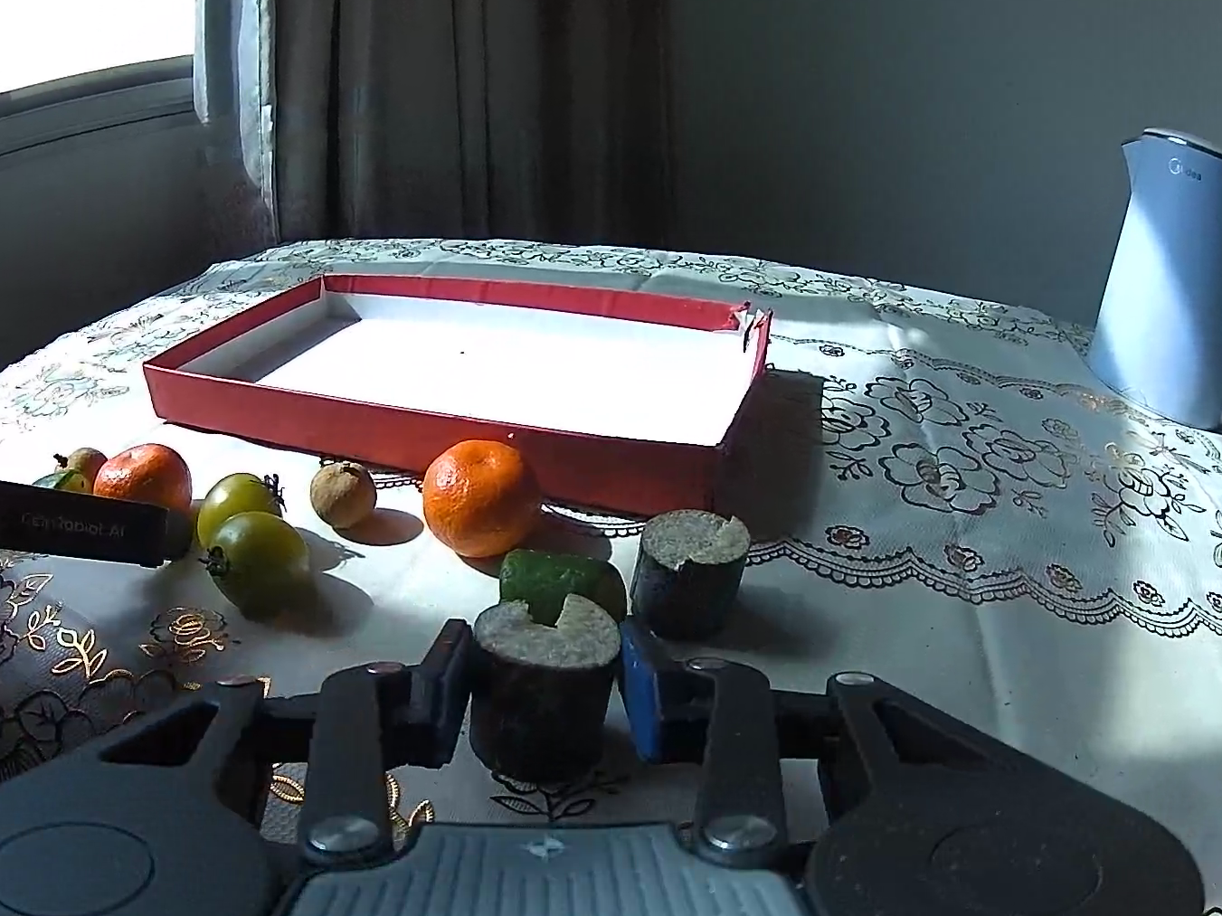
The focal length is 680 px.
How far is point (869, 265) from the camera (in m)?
1.177
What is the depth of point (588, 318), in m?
0.429
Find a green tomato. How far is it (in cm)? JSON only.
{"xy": [235, 493], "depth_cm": 23.2}
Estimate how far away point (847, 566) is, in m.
0.237
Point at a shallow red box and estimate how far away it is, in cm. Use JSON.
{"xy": [618, 391], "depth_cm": 36.7}
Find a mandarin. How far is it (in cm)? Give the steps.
Pixel: (482, 488)
Edges: (422, 499), (541, 499)
Size in the image = 541 - 422 = 119 px
True size ≈ 4.2 cm
Distance = focal length × true size / size in the image = 680 × 4.2 / 119 = 24.0 cm
